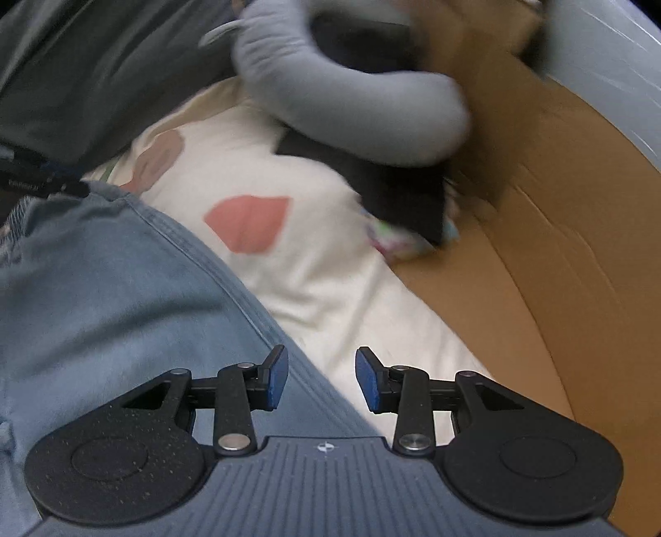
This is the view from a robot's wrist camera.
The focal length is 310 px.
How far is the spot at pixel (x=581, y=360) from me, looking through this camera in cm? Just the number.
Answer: 21.2
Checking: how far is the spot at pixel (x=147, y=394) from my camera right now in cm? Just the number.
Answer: 6.8
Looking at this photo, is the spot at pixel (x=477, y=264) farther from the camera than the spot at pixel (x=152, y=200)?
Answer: Yes.
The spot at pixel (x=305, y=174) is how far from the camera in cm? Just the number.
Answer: 24.1
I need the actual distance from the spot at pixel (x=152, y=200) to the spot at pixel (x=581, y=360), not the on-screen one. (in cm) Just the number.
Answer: 44.7
